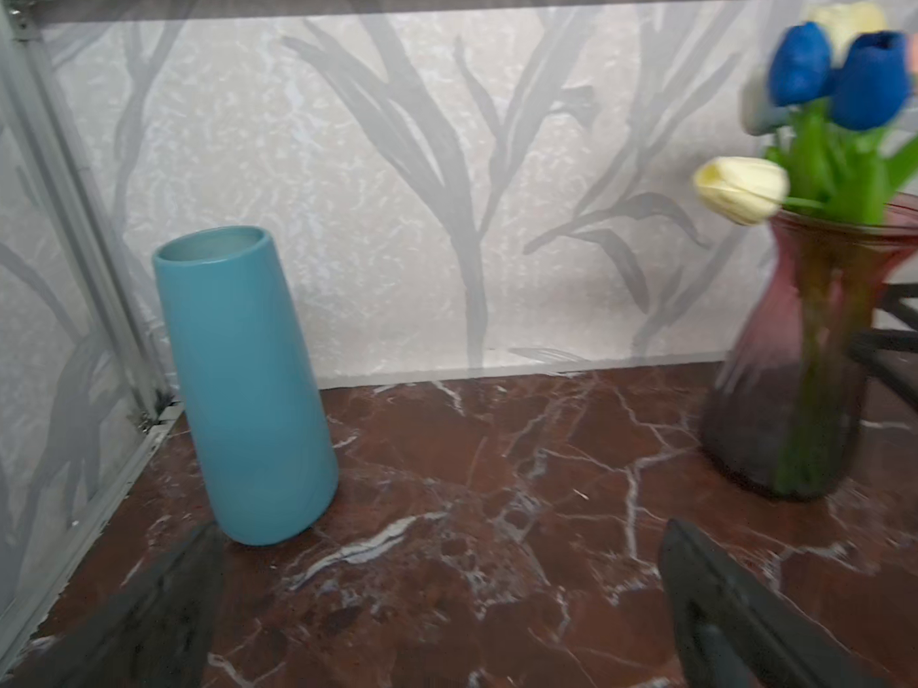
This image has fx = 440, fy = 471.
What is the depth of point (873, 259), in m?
0.272
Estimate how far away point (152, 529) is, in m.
0.356
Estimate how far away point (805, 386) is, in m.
0.322
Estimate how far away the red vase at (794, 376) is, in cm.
32.2
